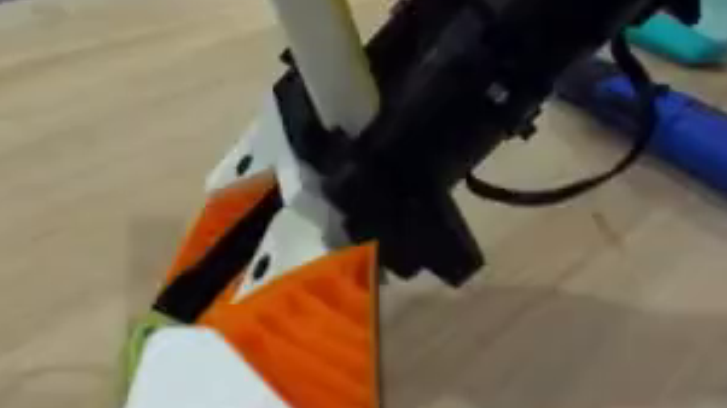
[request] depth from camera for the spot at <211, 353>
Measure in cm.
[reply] 12
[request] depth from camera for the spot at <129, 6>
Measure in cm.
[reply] 69
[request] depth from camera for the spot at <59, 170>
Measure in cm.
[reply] 49
